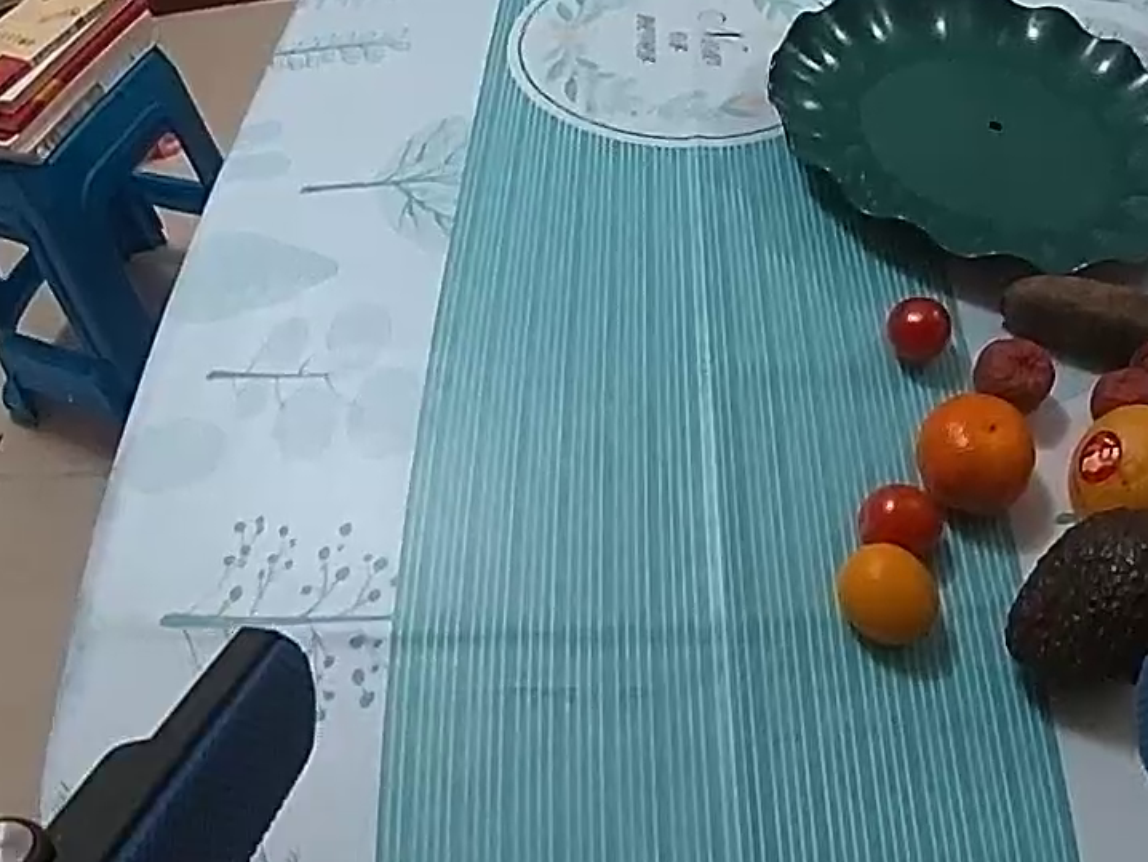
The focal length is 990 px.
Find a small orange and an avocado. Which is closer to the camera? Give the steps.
Small orange: pixel (972, 450), depth ≈ 34.7 cm
Avocado: pixel (1123, 579), depth ≈ 29.2 cm
Compare the depths: 29.2 < 34.7
Closer to the camera: avocado
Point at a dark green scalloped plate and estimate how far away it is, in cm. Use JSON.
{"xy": [972, 117], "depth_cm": 51.6}
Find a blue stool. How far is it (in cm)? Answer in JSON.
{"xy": [83, 205], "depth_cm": 95.0}
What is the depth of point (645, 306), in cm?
42.7
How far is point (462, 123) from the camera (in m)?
0.50
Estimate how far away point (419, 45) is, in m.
0.55
